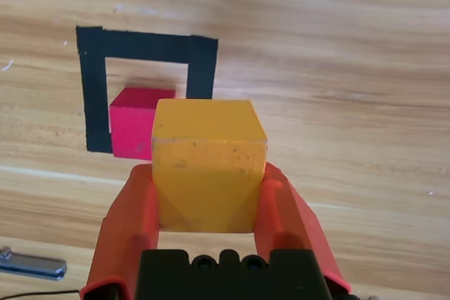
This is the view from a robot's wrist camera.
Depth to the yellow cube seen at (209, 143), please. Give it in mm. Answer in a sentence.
From where the picture was taken, the yellow cube seen at (209, 143) is about 122 millimetres away.
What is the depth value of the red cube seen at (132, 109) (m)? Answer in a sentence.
The red cube seen at (132, 109) lies at roughly 0.226 metres from the camera.
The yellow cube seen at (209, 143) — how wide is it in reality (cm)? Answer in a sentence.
The estimated width of the yellow cube seen at (209, 143) is 4.1 centimetres.
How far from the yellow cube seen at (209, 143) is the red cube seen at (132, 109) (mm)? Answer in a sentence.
In the real scene, the red cube seen at (132, 109) and the yellow cube seen at (209, 143) are separated by 117 millimetres, point to point.
